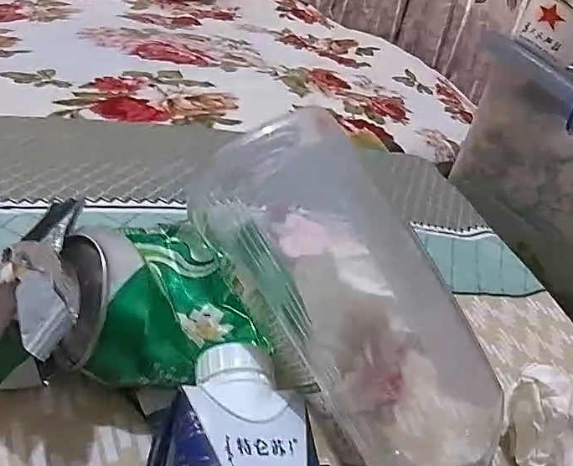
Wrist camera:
Operator: For this image, is the camera closer to the floral cover at (x=78, y=59) or not, when compared with the crushed green can at (x=145, y=310)?
Robot: no
Operator: Which one is deeper in the image, the crumpled tissue at (x=547, y=419) or pixel (x=284, y=136)?
Robot: the crumpled tissue at (x=547, y=419)
Operator: Which is farther out, pixel (x=489, y=256) or pixel (x=113, y=324)?
Robot: pixel (x=489, y=256)
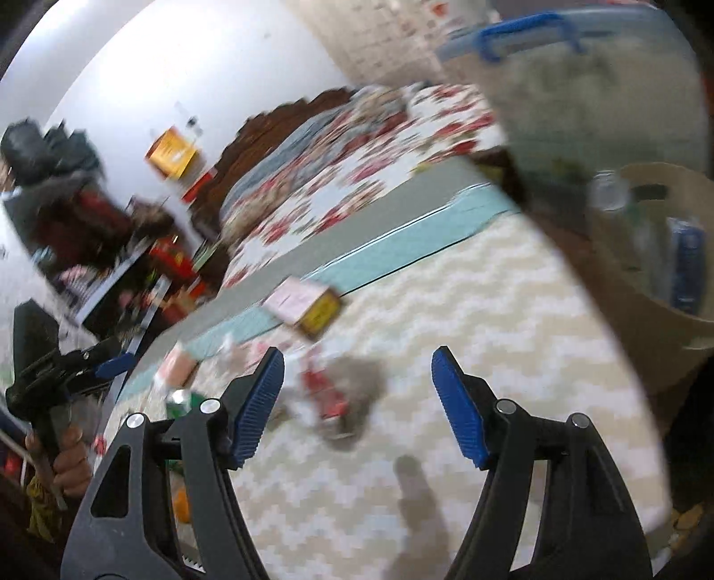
Operator: For this image, is the camera closer to the red-and-white wrapper at (x=325, y=396) or not, when compared with pixel (x=261, y=277)?
Robot: yes
Operator: Which one is deeper in the image, pixel (x=199, y=250) or pixel (x=425, y=287)?
Robot: pixel (x=199, y=250)
Operator: Which is farther out, pixel (x=268, y=244) or pixel (x=258, y=126)?
Robot: pixel (x=258, y=126)
